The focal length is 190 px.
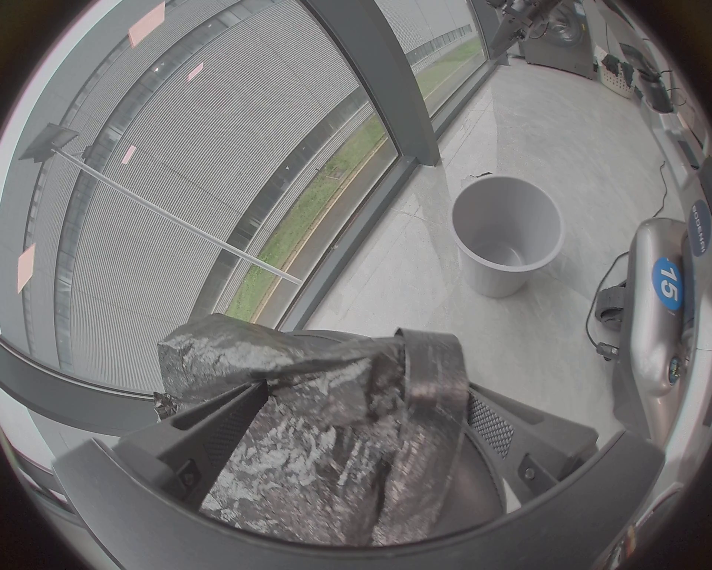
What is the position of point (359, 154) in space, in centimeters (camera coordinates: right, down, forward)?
(1.3, -49.8, 64.1)

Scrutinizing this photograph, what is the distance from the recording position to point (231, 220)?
47.4cm

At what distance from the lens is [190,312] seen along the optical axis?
1.628 ft

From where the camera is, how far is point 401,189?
0.750 m

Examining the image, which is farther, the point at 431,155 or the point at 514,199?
the point at 431,155

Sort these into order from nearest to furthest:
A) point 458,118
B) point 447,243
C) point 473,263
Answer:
point 473,263, point 447,243, point 458,118

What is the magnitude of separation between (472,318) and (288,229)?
63.0 cm

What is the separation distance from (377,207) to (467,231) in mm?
393

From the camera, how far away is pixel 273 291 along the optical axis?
0.694m

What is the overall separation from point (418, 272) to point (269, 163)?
1.839 ft

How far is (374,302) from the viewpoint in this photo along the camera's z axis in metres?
0.648

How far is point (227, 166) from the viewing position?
0.396 m

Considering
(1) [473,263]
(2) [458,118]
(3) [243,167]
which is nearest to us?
(1) [473,263]

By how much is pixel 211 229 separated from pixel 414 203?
69.3cm

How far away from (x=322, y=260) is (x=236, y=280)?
0.332 m

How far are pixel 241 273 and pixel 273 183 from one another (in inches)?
11.87

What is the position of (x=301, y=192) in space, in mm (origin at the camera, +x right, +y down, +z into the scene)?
(-178, -306, 582)

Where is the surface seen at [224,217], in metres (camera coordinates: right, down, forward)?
(-0.368, -0.192, 0.457)

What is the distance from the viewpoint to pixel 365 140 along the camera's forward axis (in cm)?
62.5

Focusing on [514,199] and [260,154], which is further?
[260,154]

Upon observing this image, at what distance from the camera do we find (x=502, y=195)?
345 millimetres

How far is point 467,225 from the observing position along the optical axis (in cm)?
41.4

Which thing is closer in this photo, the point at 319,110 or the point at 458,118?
the point at 319,110
